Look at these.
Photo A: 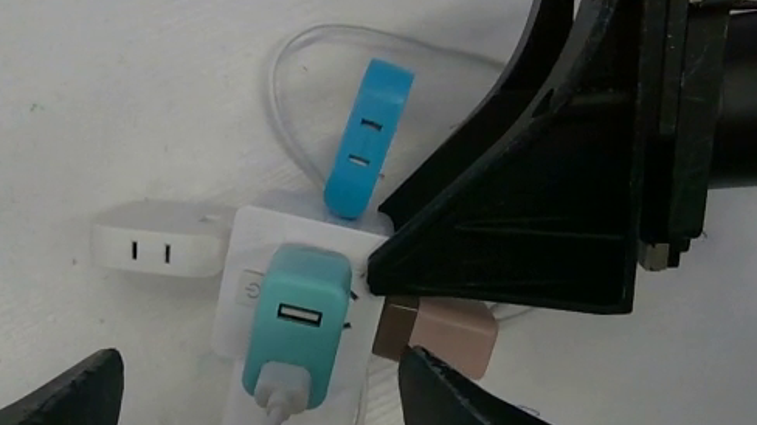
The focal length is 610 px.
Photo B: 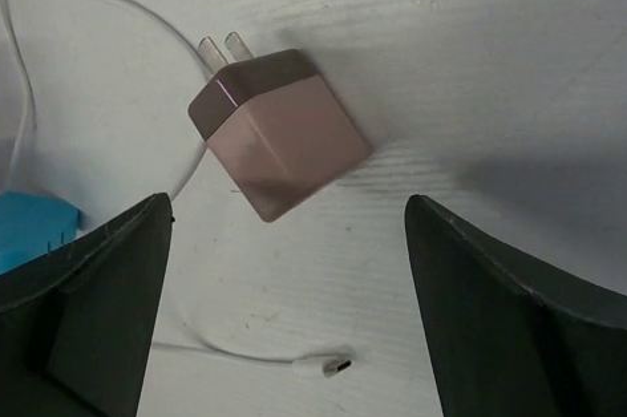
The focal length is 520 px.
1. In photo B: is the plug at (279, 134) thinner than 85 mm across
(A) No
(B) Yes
B
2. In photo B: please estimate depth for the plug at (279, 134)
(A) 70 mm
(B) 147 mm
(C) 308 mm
B
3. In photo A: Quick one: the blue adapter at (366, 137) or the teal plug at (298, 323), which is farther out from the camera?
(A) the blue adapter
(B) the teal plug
A
